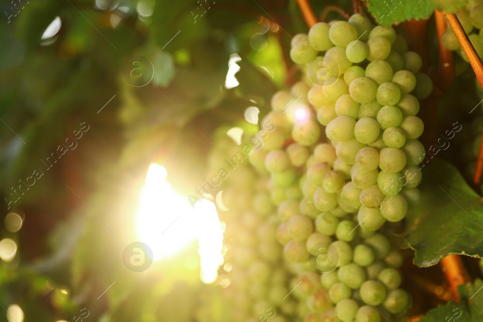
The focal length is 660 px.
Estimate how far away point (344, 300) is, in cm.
41.6
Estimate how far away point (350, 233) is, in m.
0.411
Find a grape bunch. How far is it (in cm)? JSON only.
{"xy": [362, 118], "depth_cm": 38.2}
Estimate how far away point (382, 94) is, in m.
0.375
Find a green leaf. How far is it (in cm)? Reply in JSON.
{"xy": [475, 227], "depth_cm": 38.2}
